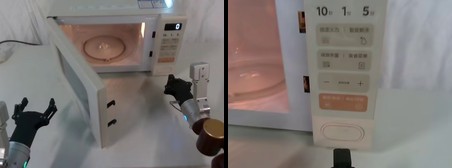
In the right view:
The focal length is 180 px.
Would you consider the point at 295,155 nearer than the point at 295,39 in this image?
No

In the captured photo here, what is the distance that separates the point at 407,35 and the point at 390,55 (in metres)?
0.07

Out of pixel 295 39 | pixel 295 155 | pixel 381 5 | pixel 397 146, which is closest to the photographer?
pixel 381 5

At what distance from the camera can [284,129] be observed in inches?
11.67

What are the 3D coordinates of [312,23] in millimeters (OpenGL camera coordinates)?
(-28, 61, -181)

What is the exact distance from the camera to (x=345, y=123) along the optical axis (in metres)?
0.23

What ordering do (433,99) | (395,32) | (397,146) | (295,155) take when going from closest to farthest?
(295,155) < (397,146) < (433,99) < (395,32)

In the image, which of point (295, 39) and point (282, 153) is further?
point (282, 153)

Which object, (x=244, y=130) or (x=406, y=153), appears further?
(x=244, y=130)

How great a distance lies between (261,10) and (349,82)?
0.38 meters

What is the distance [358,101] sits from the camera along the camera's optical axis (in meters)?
0.21

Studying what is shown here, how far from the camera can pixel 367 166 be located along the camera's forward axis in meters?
0.23

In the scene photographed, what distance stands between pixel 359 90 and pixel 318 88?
49 mm

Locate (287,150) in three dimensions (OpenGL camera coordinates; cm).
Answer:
(-7.8, -9.9, -25.5)

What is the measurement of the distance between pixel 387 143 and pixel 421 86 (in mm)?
319

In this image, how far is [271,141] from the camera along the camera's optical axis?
0.886 ft

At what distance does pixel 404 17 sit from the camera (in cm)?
46.2

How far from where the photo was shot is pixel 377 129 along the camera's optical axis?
0.31 meters

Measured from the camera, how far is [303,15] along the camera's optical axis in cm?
18.0

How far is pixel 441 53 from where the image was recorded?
48.8cm

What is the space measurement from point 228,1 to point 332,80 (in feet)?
1.40

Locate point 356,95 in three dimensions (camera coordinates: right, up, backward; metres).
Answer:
(0.019, -0.013, -0.210)

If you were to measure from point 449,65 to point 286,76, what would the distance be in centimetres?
46.4
